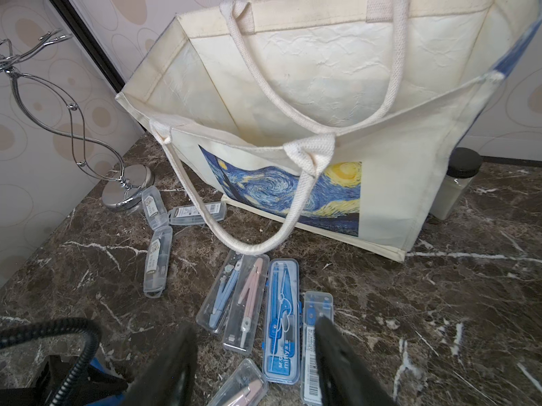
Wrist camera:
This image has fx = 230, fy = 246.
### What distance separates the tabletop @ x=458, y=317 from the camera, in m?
0.313 m

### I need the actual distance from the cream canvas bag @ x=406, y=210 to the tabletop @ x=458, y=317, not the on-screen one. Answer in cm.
16.8 cm

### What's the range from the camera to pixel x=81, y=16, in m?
0.569 m

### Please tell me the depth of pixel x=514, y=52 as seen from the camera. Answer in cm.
14.3 cm

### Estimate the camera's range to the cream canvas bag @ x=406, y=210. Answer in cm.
26.1 cm

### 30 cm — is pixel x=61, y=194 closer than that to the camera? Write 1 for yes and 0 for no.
0

